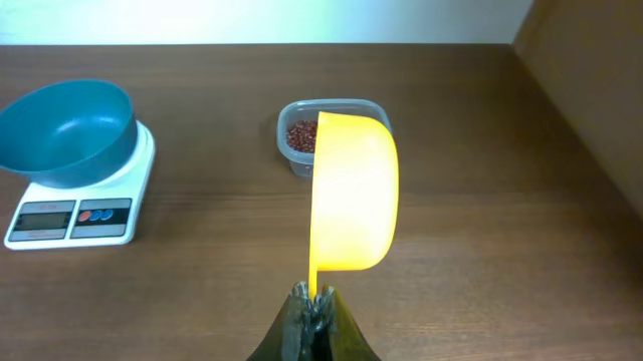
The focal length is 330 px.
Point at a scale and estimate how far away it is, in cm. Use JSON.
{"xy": [76, 217], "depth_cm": 42.6}
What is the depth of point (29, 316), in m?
0.369
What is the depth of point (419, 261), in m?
0.426
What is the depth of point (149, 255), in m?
0.418
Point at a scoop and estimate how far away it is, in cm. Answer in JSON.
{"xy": [356, 186], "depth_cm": 10.2}
